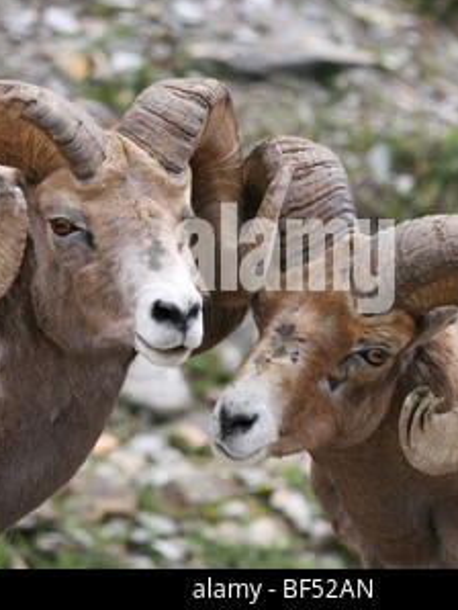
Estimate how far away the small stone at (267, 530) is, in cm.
1021.9
